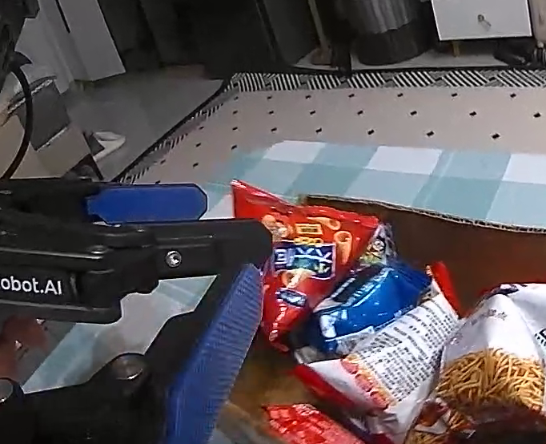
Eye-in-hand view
the spot at pixel x=114, y=201 range from camera:
17 cm
range to the spot at pixel x=3, y=116:
117 cm
viewer distance to the spot at pixel x=228, y=207:
53 cm
estimated depth of the spot at pixel x=391, y=191:
45 cm
the spot at pixel x=34, y=34 z distance from camera:
275 cm
